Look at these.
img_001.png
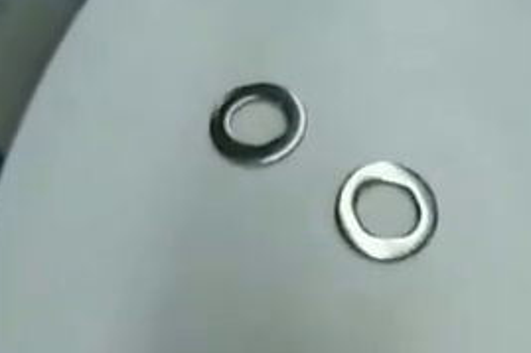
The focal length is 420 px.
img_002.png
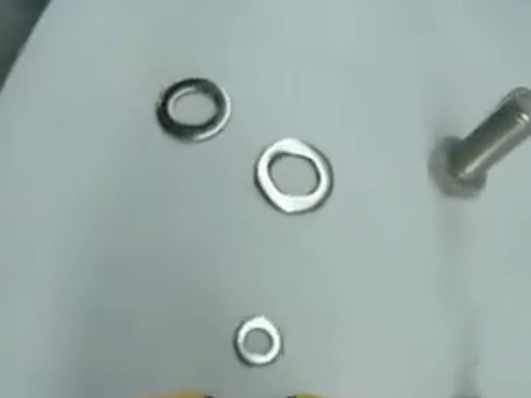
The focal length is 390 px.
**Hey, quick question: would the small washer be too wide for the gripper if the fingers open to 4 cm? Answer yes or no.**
no

